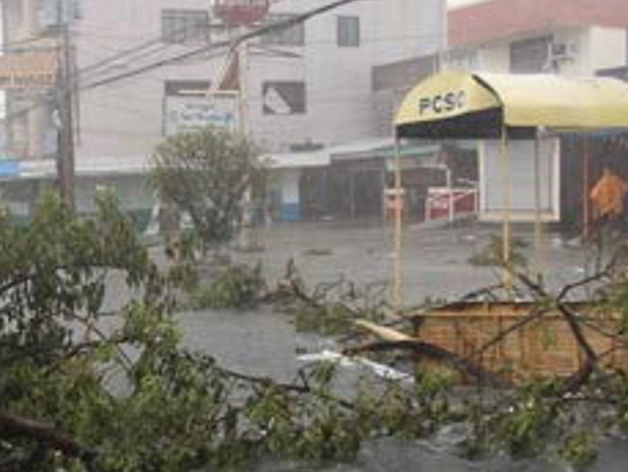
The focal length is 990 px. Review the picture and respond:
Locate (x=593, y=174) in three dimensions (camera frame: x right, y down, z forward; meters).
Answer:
(6.68, -1.45, 25.83)

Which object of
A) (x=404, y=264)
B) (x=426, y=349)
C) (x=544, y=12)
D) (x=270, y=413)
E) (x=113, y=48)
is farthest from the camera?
(x=113, y=48)

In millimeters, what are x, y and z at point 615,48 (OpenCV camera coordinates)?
(10826, -6813, 39341)

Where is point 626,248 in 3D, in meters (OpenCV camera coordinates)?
(2.76, 0.13, 9.52)

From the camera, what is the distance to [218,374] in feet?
20.1

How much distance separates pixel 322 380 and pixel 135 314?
1208 mm

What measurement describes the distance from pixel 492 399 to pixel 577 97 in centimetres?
526

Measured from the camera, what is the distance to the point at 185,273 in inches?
264

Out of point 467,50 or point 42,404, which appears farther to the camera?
point 467,50

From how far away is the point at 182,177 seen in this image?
2384cm

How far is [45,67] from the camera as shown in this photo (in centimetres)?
4233

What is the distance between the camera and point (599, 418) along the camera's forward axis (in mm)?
6796

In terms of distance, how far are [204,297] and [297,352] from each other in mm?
4263

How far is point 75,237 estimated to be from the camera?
6455 millimetres

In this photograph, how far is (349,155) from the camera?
42.8m

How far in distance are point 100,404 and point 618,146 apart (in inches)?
839

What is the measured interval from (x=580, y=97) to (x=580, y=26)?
28.1 m

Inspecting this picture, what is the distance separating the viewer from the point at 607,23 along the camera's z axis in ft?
129

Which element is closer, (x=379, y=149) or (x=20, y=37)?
(x=379, y=149)

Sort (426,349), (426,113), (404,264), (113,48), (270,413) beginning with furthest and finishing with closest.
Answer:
(113,48) > (404,264) > (426,113) > (426,349) > (270,413)

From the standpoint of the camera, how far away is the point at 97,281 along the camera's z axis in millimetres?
6521

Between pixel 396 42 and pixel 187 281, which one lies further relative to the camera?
pixel 396 42

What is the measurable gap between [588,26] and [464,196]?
905 centimetres
